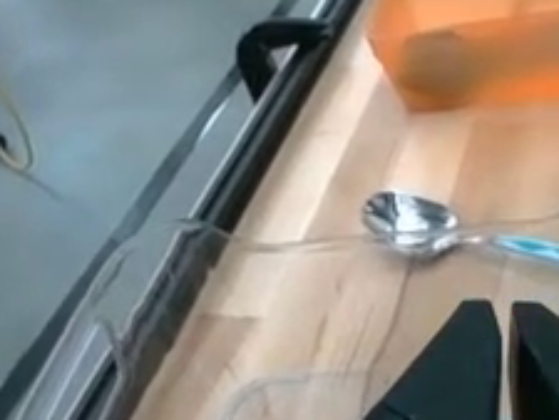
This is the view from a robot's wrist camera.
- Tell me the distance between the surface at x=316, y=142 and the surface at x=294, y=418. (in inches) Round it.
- Just about 9 inches.
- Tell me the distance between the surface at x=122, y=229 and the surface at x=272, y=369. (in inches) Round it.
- Just about 68 inches.
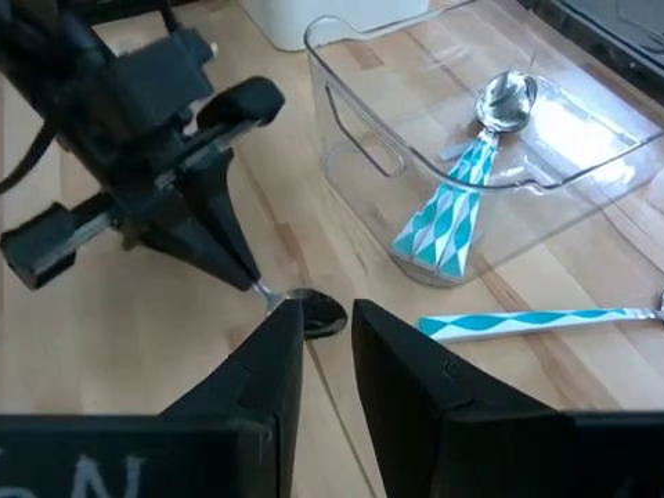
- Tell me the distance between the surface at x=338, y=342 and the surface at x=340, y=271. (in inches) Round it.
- Just about 2 inches.
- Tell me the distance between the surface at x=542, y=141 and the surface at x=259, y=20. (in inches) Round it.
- Just about 12 inches.
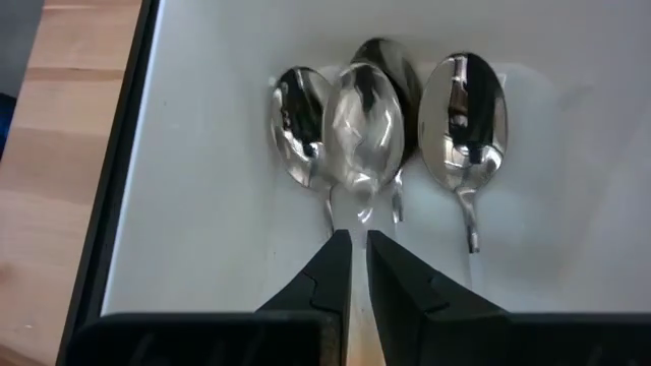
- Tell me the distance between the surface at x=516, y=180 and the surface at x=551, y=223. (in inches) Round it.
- Just about 1 inch.
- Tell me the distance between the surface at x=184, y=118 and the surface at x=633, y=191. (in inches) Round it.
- Just about 7 inches.
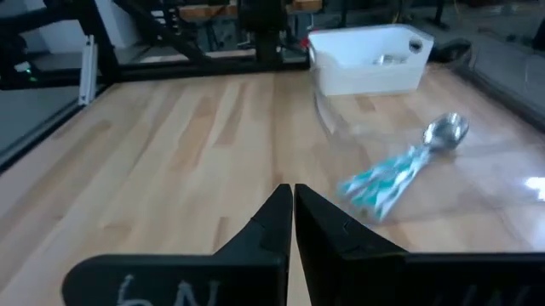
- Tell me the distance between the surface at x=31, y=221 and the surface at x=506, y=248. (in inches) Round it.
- Just about 19 inches.
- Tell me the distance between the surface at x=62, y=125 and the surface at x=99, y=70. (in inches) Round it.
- Just about 7 inches.
